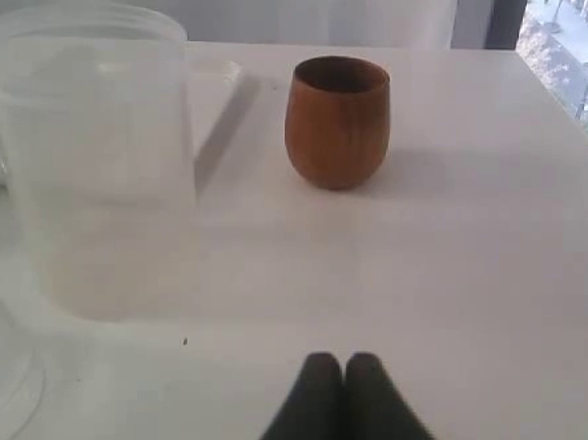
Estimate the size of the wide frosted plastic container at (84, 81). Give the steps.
Actual size ≈ 16.5 cm
Edges: (75, 5), (94, 317)
Size in the image = √((94 - 75)² + (317 - 5)²) = 313 px
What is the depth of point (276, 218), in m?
0.447
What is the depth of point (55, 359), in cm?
33.3
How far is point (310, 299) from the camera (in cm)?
38.1
